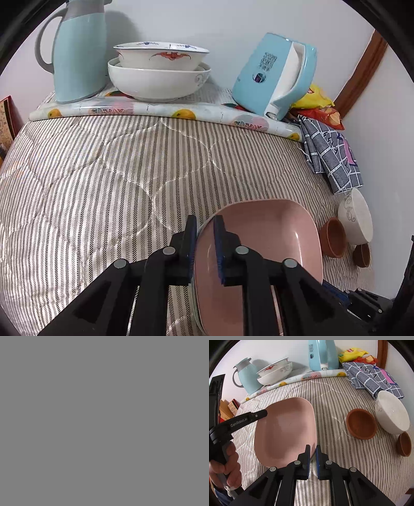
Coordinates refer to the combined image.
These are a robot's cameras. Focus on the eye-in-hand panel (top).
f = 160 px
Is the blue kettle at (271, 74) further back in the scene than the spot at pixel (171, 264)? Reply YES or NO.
YES
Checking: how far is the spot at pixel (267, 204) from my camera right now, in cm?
Roughly 15.3 centimeters
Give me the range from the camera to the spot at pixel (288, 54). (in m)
Roughly 0.197 meters
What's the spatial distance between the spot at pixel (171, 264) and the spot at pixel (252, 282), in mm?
Roughly 40 millimeters
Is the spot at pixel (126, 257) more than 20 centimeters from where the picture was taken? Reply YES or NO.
NO
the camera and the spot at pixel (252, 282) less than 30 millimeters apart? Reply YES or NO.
NO
